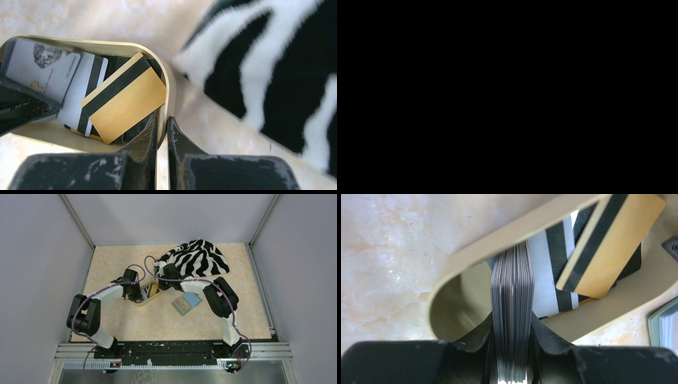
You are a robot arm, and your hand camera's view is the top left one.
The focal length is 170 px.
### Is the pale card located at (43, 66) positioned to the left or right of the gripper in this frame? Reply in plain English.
To reach the pale card located at (43, 66), the hand has to go left.

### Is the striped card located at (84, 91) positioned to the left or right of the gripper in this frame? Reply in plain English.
To reach the striped card located at (84, 91), the hand has to go left.

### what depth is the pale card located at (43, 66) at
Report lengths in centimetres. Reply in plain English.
Relative to the camera, the pale card located at (43, 66) sits at a depth of 16.1cm.

